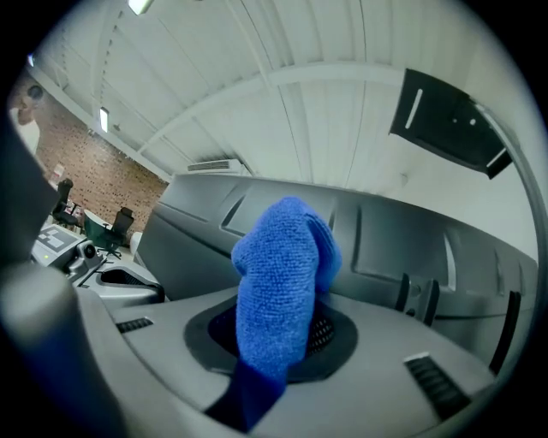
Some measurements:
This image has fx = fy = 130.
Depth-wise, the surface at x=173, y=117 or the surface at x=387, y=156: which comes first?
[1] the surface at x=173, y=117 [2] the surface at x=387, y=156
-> 2
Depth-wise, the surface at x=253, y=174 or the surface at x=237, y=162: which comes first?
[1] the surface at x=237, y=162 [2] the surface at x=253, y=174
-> 1
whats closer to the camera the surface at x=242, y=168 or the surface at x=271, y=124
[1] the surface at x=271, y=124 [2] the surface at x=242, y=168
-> 1
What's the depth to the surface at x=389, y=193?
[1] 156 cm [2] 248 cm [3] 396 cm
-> 1
